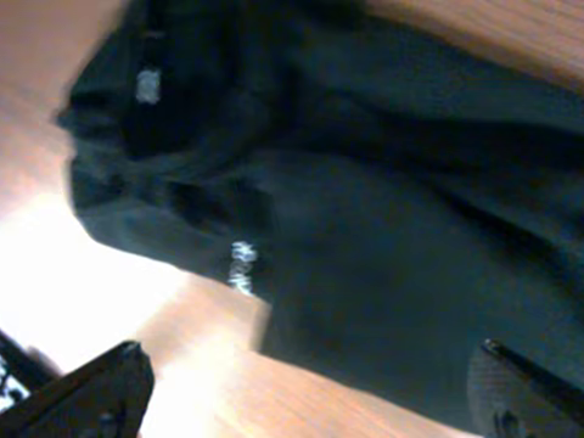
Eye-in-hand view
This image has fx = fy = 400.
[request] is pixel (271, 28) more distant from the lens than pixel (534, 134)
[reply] yes
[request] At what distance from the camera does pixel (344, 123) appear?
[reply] I'd say 20.8 centimetres.
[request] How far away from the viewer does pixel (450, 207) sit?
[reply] Looks like 18.6 centimetres.
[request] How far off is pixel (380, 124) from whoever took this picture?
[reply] 20.2 centimetres.
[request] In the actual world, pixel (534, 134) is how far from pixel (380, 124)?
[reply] About 7.2 centimetres, straight-line.
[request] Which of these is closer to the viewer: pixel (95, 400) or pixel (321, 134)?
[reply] Pixel (95, 400) is nearer the lens.
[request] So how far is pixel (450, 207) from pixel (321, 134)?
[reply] Approximately 7.7 centimetres.
